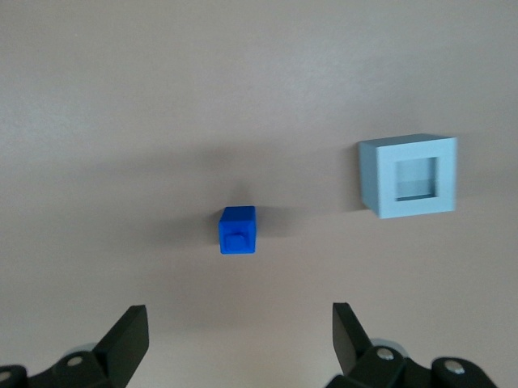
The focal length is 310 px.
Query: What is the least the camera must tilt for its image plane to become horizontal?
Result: 14°.
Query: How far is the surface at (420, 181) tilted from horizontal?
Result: 4°.
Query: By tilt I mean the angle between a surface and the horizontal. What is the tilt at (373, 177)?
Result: 89°.
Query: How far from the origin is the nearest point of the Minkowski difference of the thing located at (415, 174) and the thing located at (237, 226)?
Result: 150 mm.
